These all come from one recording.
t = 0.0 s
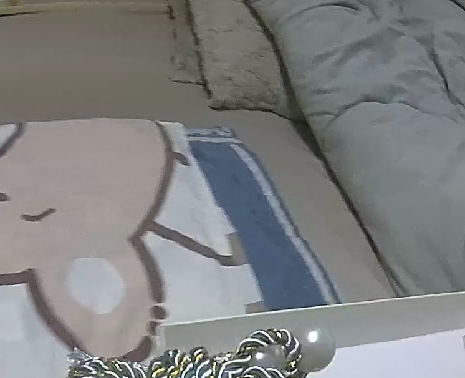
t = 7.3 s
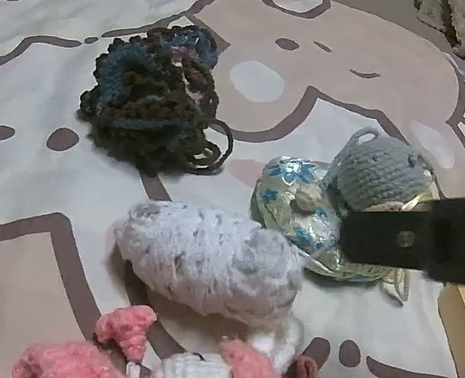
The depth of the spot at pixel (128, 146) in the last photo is 0.268 m.
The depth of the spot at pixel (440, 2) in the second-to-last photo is 0.709 m.
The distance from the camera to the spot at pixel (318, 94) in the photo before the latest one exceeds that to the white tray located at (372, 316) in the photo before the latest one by 0.281 m.
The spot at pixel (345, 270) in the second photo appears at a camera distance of 0.239 m.
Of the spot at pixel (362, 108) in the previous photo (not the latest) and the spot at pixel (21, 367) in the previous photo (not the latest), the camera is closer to the spot at pixel (21, 367) in the previous photo (not the latest).
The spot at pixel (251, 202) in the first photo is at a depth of 0.489 m.
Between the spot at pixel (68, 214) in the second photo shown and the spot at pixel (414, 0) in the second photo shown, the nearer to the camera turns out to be the spot at pixel (68, 214) in the second photo shown.
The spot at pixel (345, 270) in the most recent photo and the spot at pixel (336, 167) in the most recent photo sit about 0.061 m from each other.
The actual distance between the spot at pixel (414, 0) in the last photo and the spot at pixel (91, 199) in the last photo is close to 0.851 m.
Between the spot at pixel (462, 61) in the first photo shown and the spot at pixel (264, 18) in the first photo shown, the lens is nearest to the spot at pixel (462, 61) in the first photo shown.
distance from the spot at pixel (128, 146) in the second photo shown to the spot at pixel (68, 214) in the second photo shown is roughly 0.061 m
